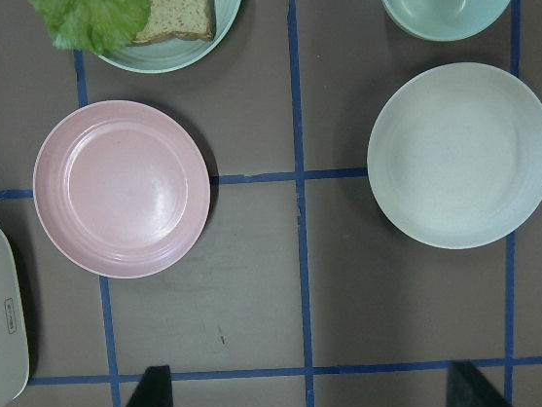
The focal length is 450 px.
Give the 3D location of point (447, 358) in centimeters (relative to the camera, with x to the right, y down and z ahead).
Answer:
(21.2, 18.7, 53.9)

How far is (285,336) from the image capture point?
0.54 metres

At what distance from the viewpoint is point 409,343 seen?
538 millimetres

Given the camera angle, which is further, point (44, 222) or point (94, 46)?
point (44, 222)

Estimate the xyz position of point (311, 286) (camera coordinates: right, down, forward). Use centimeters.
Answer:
(4.9, 9.9, 53.3)

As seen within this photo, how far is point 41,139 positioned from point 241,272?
0.28m

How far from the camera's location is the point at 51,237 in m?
0.52

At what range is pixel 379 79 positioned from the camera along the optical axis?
1.648 feet

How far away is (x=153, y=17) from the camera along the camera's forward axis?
475 mm

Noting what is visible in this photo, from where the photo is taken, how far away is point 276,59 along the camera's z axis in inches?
19.82

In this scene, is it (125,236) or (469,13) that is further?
(125,236)

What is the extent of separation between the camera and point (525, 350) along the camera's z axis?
53.5cm

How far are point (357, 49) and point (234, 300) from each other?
1.053 ft

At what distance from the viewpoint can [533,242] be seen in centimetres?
51.9

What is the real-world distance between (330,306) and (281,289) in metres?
0.06

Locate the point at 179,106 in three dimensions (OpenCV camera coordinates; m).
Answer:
(-0.104, -0.110, 0.514)

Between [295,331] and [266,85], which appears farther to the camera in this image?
[295,331]

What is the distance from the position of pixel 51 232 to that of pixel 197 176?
0.18 metres

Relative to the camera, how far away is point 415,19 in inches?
19.10

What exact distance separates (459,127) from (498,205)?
0.10m

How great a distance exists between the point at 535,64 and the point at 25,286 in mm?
644
